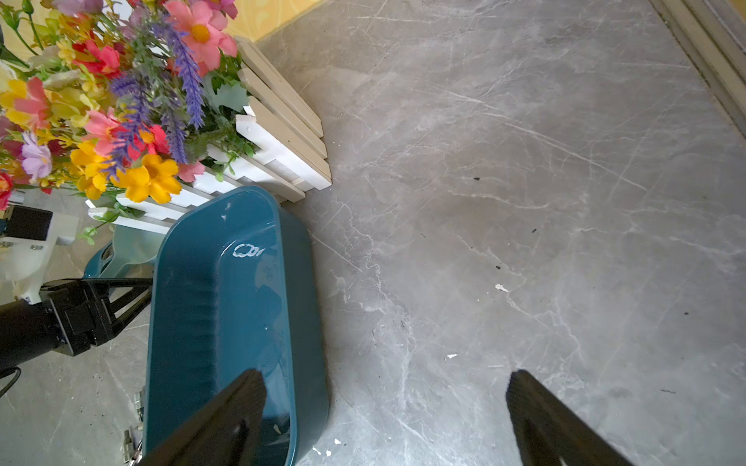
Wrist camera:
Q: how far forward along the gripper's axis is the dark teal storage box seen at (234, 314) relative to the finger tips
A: 17.3 cm.
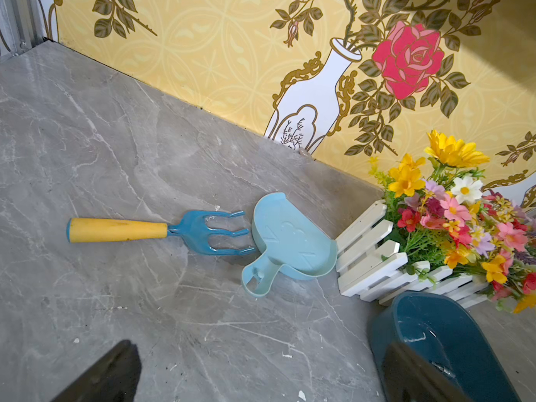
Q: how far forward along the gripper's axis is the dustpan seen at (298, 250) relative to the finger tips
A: 27.2 cm.
